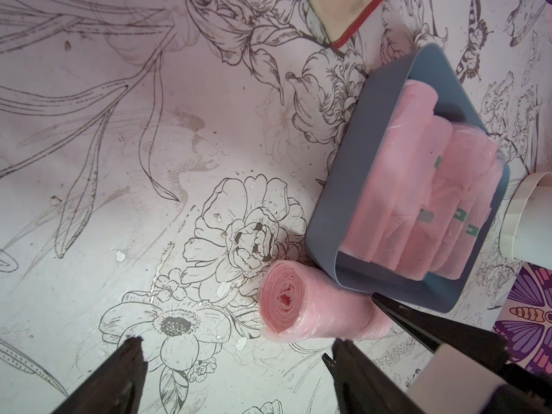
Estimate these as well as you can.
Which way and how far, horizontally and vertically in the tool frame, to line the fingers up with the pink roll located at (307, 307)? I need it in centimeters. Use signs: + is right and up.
[4.5, -4.3]
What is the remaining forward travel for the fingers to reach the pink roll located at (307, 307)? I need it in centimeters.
6.2
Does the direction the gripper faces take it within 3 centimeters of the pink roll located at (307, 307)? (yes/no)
No
